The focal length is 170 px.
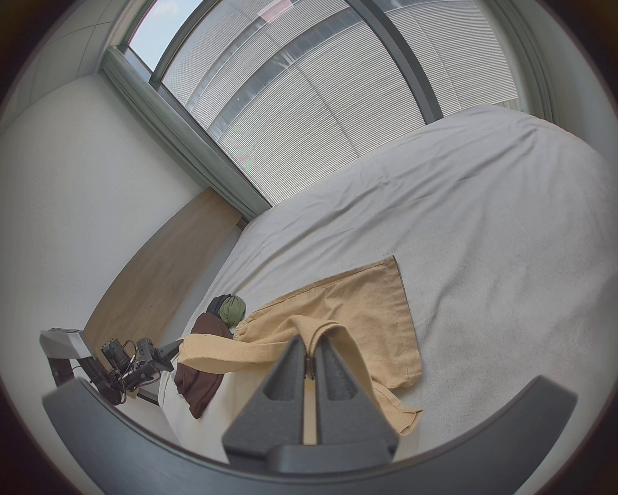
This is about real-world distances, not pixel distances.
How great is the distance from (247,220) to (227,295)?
3.170 ft

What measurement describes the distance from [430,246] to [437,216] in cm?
8.9

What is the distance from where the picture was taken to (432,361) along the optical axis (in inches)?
6.50

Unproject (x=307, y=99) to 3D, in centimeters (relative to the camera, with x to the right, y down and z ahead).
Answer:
(-0.4, -92.7, 83.1)

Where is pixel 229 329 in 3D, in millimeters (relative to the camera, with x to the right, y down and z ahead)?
(-274, 282, 512)

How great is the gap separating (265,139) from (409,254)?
1.20 meters

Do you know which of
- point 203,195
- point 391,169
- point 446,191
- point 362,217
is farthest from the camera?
point 203,195

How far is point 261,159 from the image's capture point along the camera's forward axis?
1.16 metres

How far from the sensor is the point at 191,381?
377 mm

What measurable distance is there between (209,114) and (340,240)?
1415 millimetres

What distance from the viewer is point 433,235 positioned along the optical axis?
11.45 inches

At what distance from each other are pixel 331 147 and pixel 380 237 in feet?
2.98

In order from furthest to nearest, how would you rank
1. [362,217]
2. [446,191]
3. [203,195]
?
1. [203,195]
2. [362,217]
3. [446,191]

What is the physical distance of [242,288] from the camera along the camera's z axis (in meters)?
0.66

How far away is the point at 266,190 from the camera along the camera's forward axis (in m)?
1.32

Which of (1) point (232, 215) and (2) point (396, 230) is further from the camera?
(1) point (232, 215)

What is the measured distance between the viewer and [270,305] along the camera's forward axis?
45.3 centimetres

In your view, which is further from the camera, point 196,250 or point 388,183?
point 196,250

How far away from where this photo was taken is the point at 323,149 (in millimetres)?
1041

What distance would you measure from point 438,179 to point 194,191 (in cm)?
157.9

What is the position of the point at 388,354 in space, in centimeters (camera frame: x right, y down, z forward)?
(11.2, 14.9, 19.5)

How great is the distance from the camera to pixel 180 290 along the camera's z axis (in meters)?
0.84

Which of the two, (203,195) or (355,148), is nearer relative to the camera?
(355,148)
